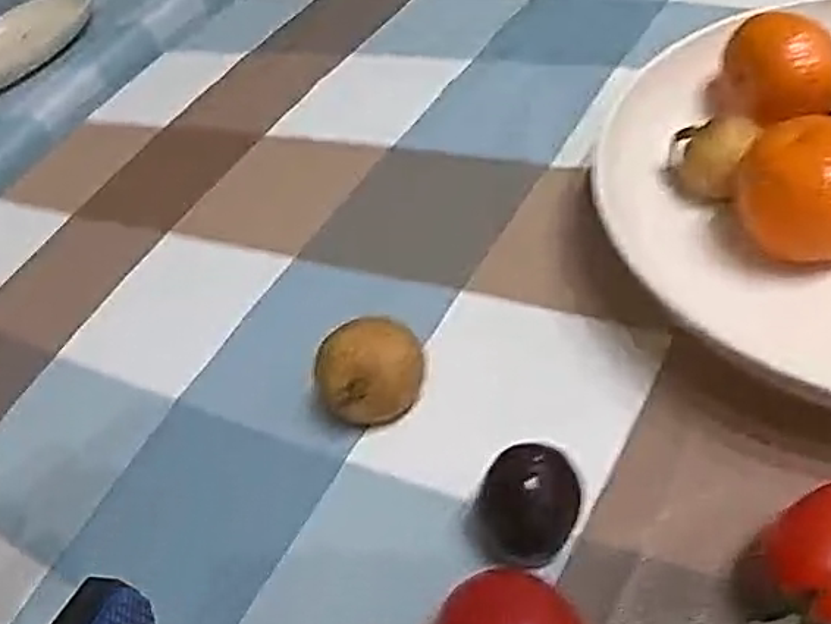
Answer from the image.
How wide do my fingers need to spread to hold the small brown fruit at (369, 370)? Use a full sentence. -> To fit around the small brown fruit at (369, 370), the fingers should spread 0.029m.
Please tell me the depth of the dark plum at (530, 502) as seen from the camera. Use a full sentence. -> From the lens, the dark plum at (530, 502) is about 0.188m away.
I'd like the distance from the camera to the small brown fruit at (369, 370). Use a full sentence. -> The image puts the small brown fruit at (369, 370) at a depth of 0.220m.
